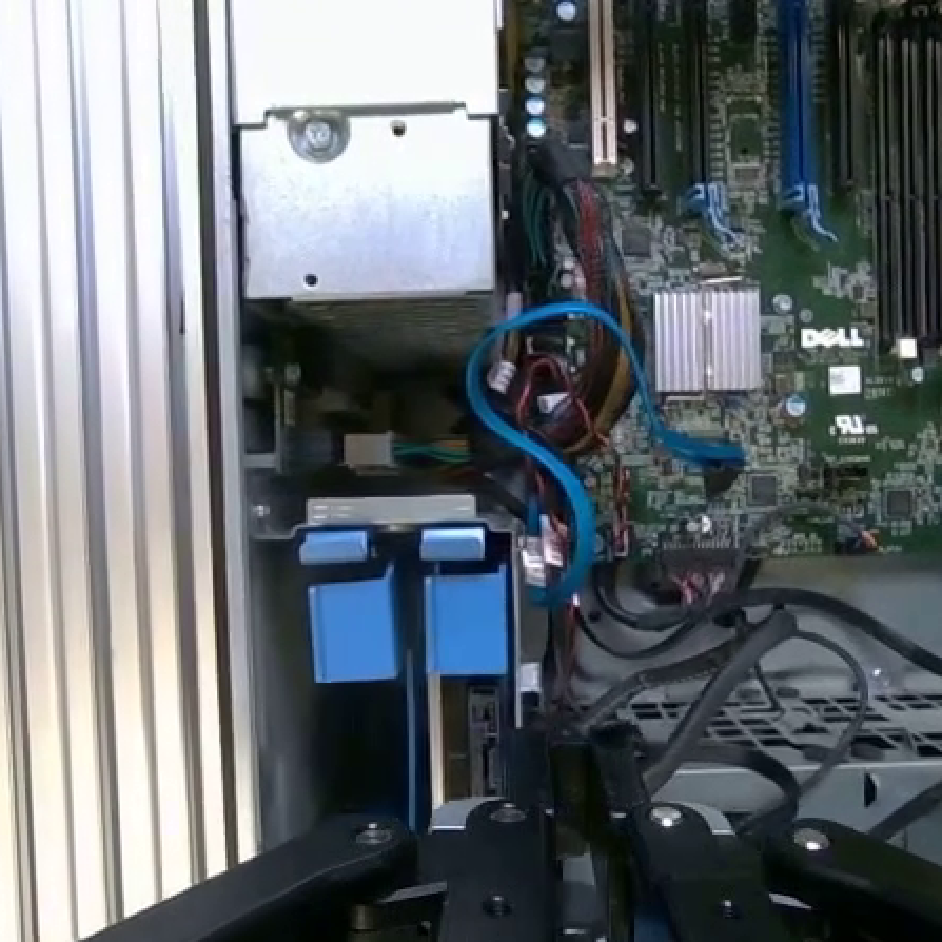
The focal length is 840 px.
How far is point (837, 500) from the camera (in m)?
0.355
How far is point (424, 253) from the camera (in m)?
0.207
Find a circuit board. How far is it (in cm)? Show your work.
Position in the image: (936, 445)
Edge pixels: (888, 74), (888, 551)
Size in the image = 551 - 74 = 477 px
Physical size ≈ 20.0 cm
Distance from the camera = focal length × physical size / size in the image = 840 × 20.0 / 477 = 35.2 cm
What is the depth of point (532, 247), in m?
0.322
